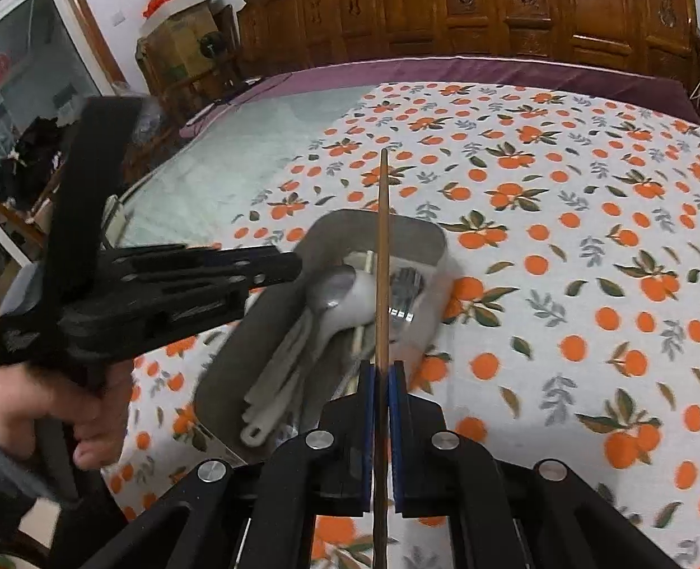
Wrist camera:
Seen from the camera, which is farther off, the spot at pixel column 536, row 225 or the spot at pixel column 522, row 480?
The spot at pixel column 536, row 225
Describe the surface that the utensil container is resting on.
It rests on a table covered with a white cloth printed with orange fruit and leaves.
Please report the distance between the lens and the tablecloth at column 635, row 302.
20.5 cm
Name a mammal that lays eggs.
The platypus.
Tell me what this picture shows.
A black gripper holds a thin wooden stick upright near a grey container of utensils on a patterned table, with a hand holding another black gripper on the left.
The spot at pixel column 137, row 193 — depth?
75.2 cm
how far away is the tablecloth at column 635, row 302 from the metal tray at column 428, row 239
18.1 cm
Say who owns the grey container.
The photo can't show that.
